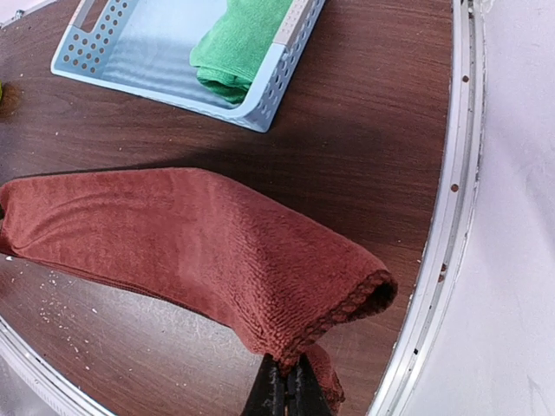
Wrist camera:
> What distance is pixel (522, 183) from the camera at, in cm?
~17.8 centimetres
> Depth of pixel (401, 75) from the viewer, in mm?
~250 millimetres
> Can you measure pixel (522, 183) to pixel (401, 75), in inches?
~5.9 inches
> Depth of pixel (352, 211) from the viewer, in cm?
~26.0 centimetres
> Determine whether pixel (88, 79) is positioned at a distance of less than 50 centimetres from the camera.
yes
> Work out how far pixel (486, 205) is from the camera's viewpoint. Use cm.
~22.8 centimetres
